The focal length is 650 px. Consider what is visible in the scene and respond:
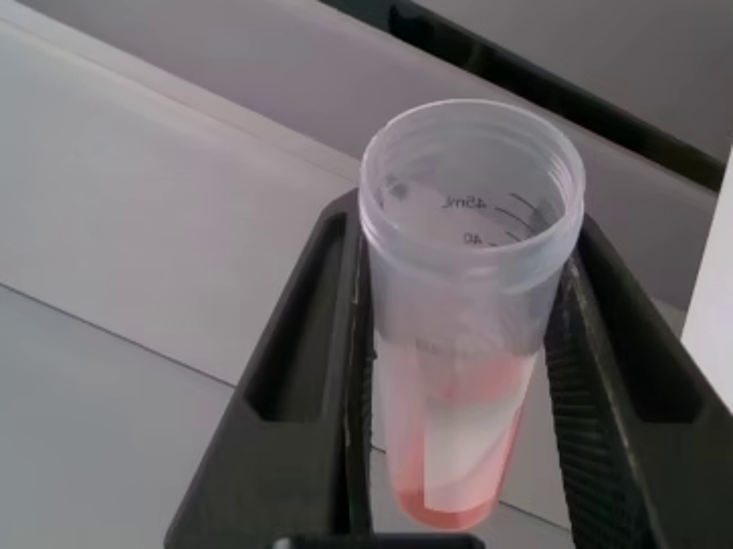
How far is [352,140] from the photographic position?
3.470 feet

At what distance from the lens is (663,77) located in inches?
55.60

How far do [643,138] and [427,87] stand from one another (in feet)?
2.374

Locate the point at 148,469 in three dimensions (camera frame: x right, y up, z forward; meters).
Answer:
(-0.334, -0.299, 1.031)

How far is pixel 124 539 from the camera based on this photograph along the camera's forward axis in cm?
100.5

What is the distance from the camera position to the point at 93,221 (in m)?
0.937

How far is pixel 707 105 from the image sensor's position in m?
1.422

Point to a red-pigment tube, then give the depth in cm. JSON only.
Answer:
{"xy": [461, 317], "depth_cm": 10.0}

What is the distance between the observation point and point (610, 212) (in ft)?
3.404

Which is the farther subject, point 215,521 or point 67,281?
point 67,281

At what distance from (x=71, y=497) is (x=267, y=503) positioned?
3.550 ft

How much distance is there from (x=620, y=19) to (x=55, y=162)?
1185 millimetres

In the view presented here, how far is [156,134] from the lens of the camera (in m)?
0.826

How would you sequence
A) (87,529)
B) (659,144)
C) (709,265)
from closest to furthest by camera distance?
(709,265), (87,529), (659,144)

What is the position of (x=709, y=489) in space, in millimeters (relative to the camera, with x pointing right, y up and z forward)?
(36, -23, 69)

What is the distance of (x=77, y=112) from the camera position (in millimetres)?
833

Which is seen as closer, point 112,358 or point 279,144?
point 279,144

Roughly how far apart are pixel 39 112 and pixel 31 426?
486 mm
